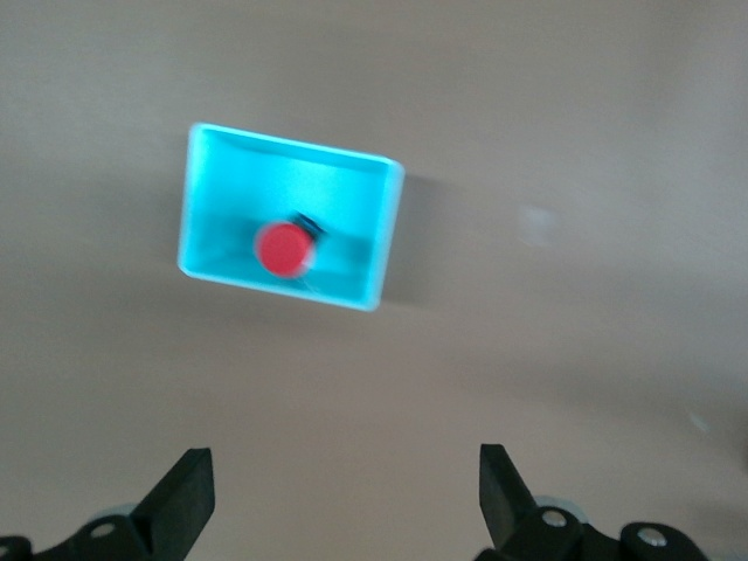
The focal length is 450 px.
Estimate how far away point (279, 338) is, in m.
0.415
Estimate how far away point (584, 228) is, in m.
0.389
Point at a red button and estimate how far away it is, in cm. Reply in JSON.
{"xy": [284, 248], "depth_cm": 32.0}
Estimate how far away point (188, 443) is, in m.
0.438
